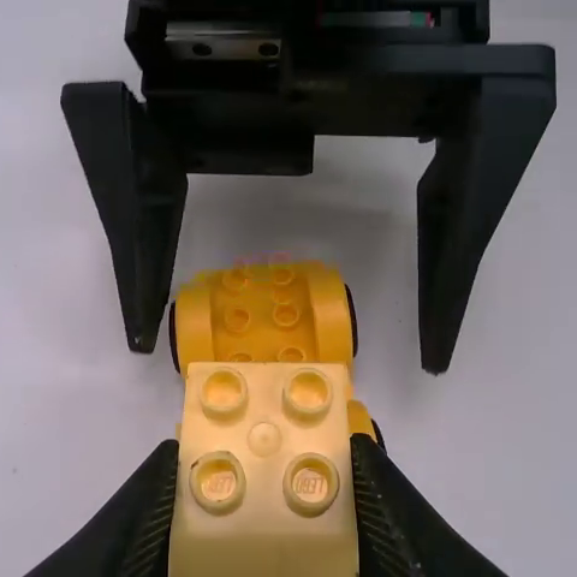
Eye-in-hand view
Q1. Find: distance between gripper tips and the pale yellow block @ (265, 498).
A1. 15 millimeters.

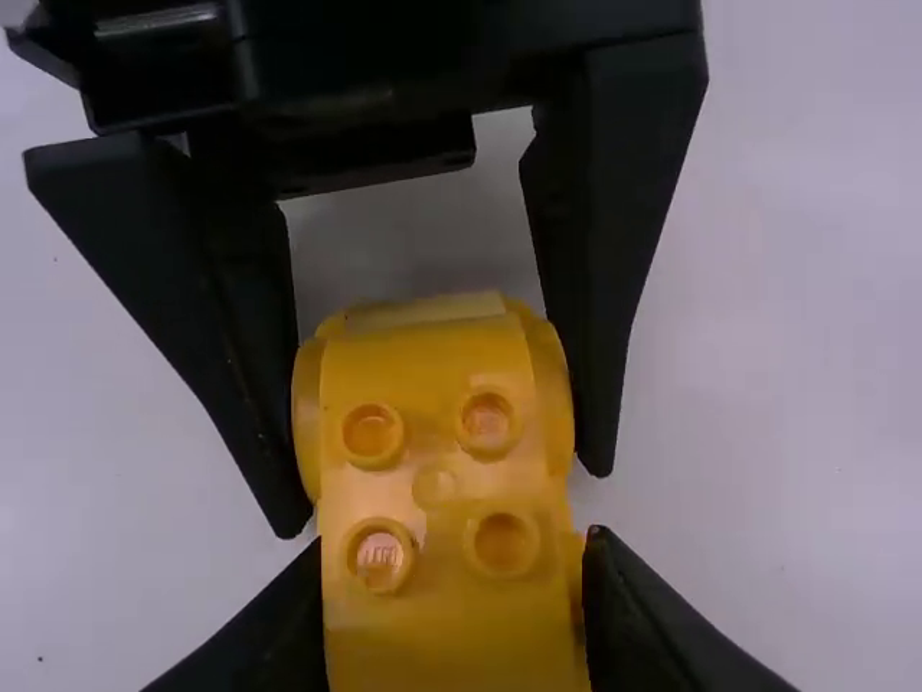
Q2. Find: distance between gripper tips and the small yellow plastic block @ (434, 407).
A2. 29 millimeters.

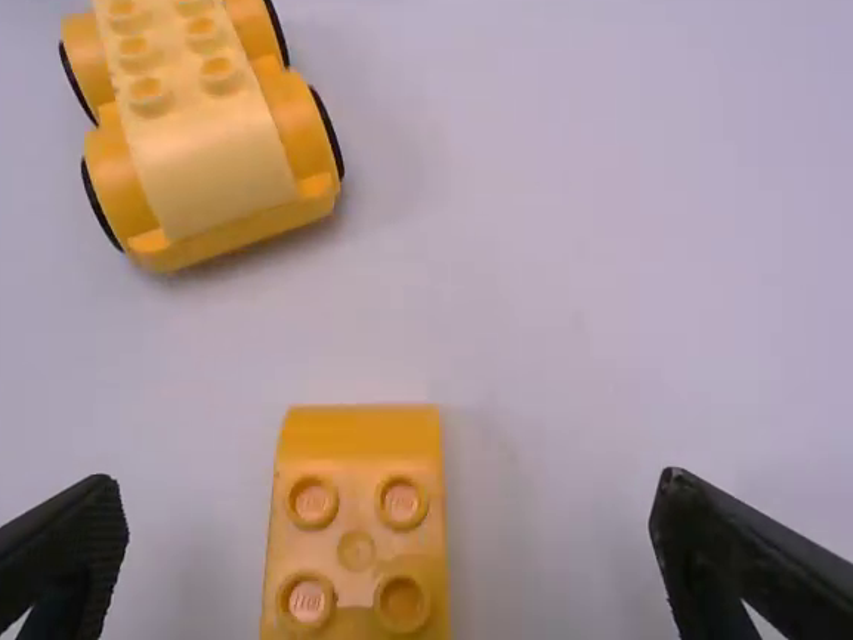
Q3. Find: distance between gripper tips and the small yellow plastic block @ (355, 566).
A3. 11 millimeters.

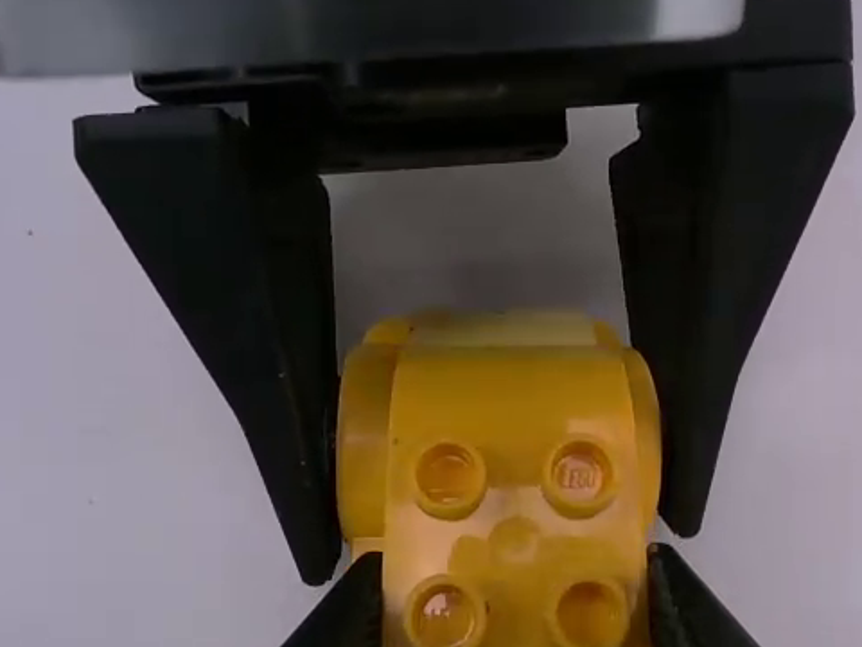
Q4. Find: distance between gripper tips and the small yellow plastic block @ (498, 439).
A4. 21 millimeters.

